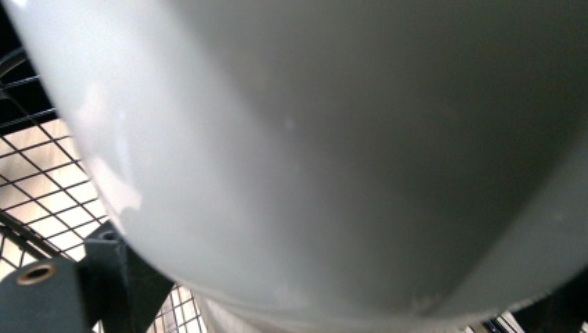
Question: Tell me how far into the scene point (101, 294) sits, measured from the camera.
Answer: It's about 6.5 centimeters away.

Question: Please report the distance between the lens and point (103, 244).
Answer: Estimated at 6.3 centimeters.

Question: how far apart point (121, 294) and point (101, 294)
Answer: Around 0.4 centimeters, point to point.

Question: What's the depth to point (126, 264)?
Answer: I'd estimate 6.5 centimeters.

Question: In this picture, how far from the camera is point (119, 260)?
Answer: Looks like 6.4 centimeters.

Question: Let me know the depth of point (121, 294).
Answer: 6.5 centimeters from the camera.

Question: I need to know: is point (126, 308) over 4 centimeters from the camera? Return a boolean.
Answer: True

